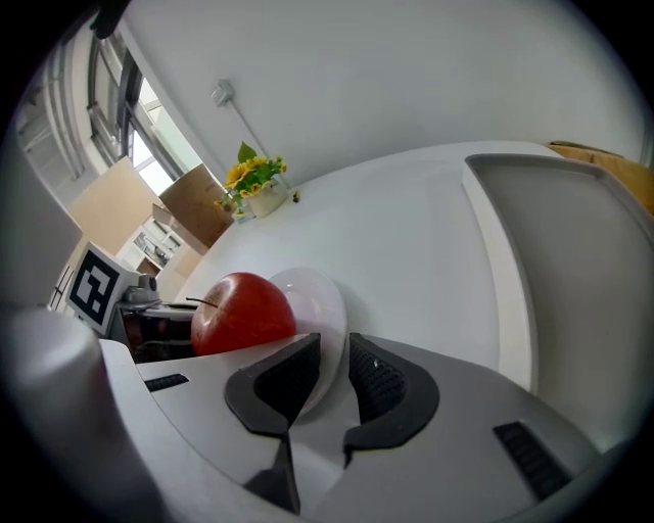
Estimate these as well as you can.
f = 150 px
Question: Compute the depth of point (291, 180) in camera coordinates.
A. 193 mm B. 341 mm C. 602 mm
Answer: C

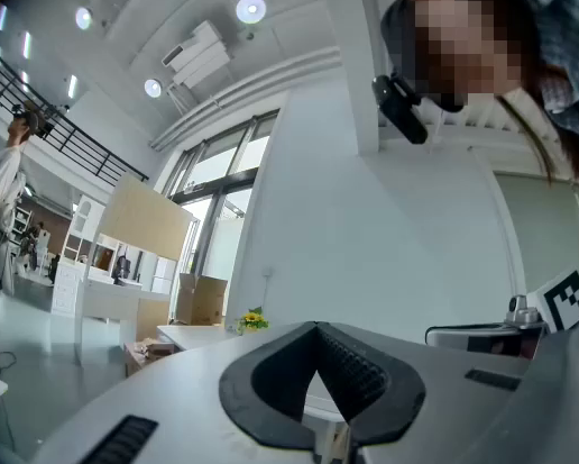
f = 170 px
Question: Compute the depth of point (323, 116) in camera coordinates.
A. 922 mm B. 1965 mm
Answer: B

